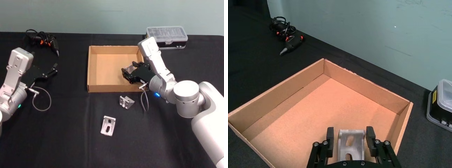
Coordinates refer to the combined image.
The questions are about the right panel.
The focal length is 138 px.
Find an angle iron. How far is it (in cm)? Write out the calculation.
Position in the image: (350, 147)
Edge pixels: (338, 145), (364, 145)
Apparent size = 364 - 338 = 26 px
Physical size ≈ 3.5 cm
Depth = focal length × physical size / apparent size = 138 × 3.5 / 26 = 18.6 cm
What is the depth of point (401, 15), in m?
0.521
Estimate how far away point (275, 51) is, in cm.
37.1
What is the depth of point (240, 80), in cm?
27.5
